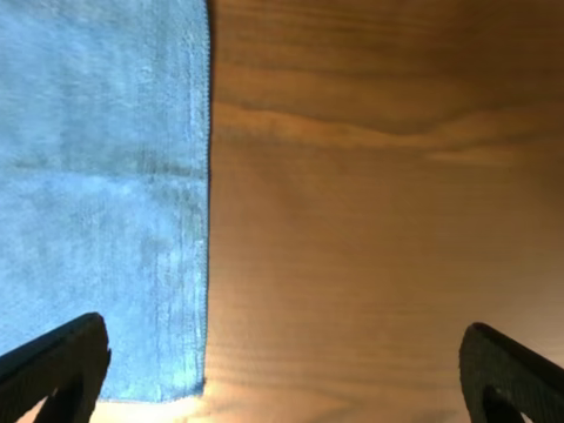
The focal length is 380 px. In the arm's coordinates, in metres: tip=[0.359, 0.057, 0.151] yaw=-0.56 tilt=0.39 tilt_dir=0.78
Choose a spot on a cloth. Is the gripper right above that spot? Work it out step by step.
Cloth: at (59, 92)
Spot straight below the gripper: (260, 249)
Error right in the picture ≈ -0.123 m
Error up in the picture ≈ 0.098 m
Picture right, in the arm's axes = (cos(yaw), sin(yaw)) = (cos(-0.56), sin(-0.56)) = (0.847, -0.531)
Picture up, in the arm's axes = (-sin(yaw), cos(yaw)) = (0.531, 0.847)
Move = error right · picture right + error up · picture up = -0.123 · (0.847, -0.531) + 0.098 · (0.531, 0.847) = (-0.052, 0.148) m
Target = tip + move = (0.359, 0.057) + (-0.052, 0.148) = (0.307, 0.205) m
Distance to move = √((-0.052)² + 0.148²) = 0.157 m
Lined up (within 0.02 m)? 0.157 ≥ 0.02, so no
